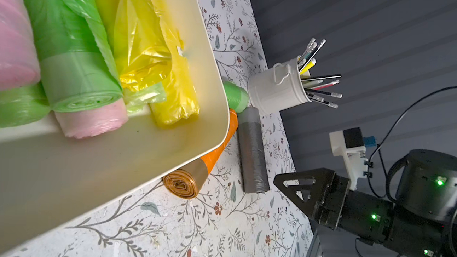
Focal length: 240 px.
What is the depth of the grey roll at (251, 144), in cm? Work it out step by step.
True size ≈ 14.2 cm
Edge pixels: (247, 107), (257, 192)
Size in the image = √((257 − 247)² + (192 − 107)²) = 86 px
Depth = focal length × true size ÷ size in the image = 240 × 14.2 ÷ 86 = 39.6 cm
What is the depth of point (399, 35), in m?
0.529
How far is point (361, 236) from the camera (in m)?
0.303
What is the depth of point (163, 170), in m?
0.192
